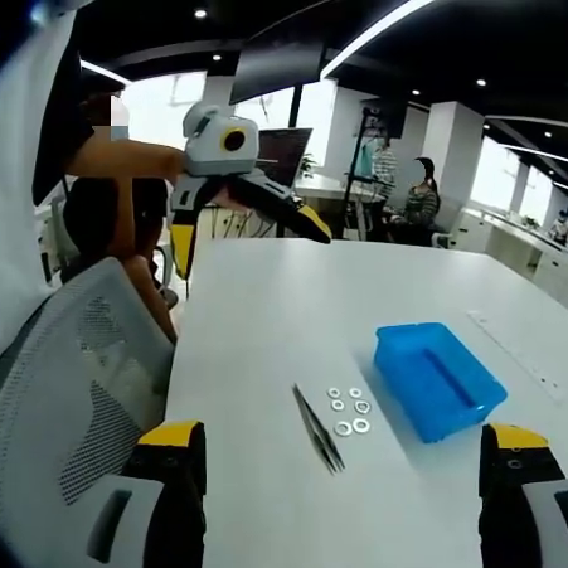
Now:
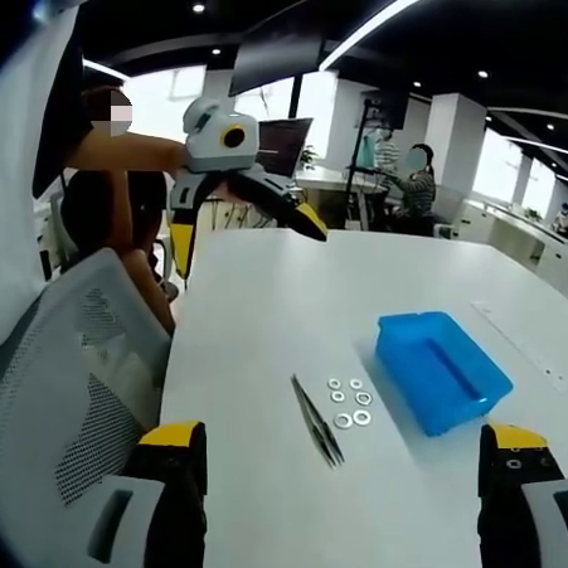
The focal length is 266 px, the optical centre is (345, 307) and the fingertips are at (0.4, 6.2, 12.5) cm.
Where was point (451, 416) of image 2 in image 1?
[448, 423]
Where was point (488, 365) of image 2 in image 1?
[483, 375]
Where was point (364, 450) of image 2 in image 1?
[363, 456]
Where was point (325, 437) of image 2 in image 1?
[326, 444]
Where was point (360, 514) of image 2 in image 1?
[360, 517]
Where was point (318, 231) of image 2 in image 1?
[322, 234]
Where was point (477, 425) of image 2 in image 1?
[476, 428]
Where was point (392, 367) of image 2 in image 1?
[390, 376]
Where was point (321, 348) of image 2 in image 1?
[321, 358]
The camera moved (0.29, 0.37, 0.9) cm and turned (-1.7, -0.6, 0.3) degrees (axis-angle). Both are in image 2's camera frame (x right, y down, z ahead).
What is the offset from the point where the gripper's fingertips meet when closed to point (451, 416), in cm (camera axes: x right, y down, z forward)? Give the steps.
In image 1: (448, 423)
Lens distortion: too large to triangulate
Depth ~ 23.0 cm
Right of the camera ~ 10.4 cm
Down from the camera ~ 10.7 cm
Offset = (right, down, depth) - fingertips = (10.4, 10.7, 23.0) - (0.4, 6.2, 12.5) = (10.0, 4.5, 10.5) cm
Would the fingertips close on that exact spot? no
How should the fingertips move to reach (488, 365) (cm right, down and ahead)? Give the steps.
In image 1: (483, 375)
Lens distortion: too large to triangulate
Depth ~ 30.7 cm
Right of the camera ~ 18.7 cm
Down from the camera ~ 7.7 cm
Offset = (right, down, depth) - fingertips = (18.7, 7.7, 30.7) - (0.4, 6.2, 12.5) = (18.3, 1.5, 18.2) cm
Would the fingertips close on that exact spot? no
